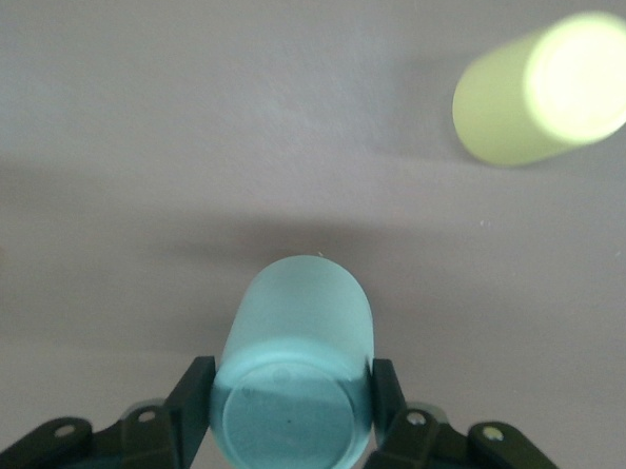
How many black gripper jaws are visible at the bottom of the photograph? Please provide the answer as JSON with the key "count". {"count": 2}
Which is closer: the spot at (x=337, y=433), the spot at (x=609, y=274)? spot at (x=337, y=433)
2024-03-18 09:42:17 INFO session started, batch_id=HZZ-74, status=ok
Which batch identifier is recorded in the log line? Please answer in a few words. Batch HZZ-74
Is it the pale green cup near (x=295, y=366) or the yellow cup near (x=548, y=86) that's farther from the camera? yellow cup
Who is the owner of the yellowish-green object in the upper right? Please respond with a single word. Unknown
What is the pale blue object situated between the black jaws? A cup
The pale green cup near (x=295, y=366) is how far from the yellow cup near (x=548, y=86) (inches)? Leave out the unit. 6.5
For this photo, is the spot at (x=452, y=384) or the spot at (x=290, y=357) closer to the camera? spot at (x=290, y=357)
